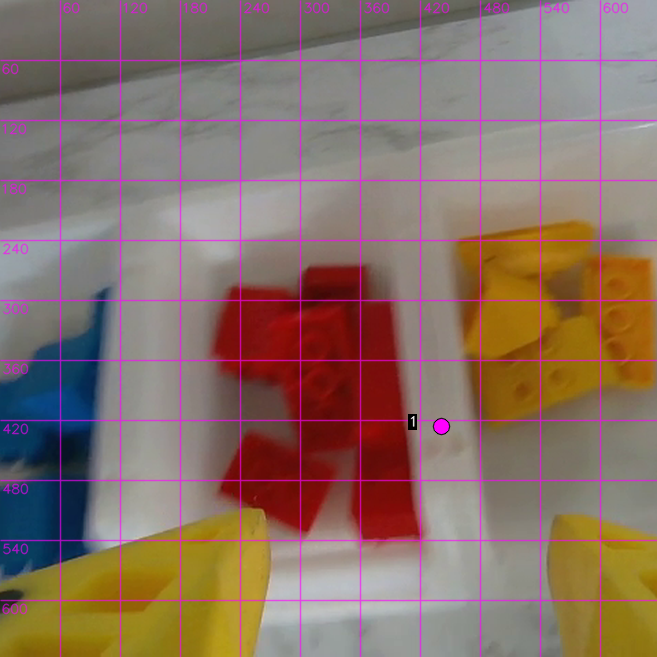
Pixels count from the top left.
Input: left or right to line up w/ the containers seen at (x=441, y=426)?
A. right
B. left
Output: A. right
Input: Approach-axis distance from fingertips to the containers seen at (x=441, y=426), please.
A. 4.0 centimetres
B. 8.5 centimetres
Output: B. 8.5 centimetres
